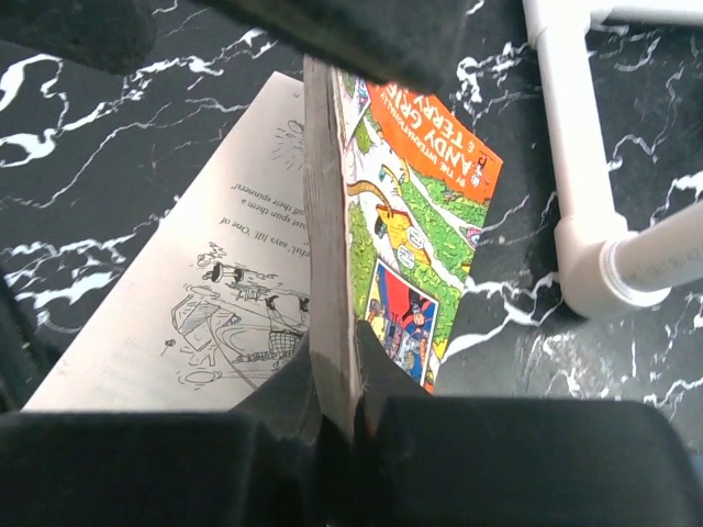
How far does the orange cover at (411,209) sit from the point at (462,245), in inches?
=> 1.3 inches.
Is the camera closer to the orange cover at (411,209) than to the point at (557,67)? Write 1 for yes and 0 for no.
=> 1
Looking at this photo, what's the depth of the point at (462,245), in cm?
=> 21.3 centimetres.
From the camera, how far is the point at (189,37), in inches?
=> 11.2 inches.
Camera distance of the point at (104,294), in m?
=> 0.234 metres.
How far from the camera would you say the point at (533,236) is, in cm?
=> 25.9 centimetres.
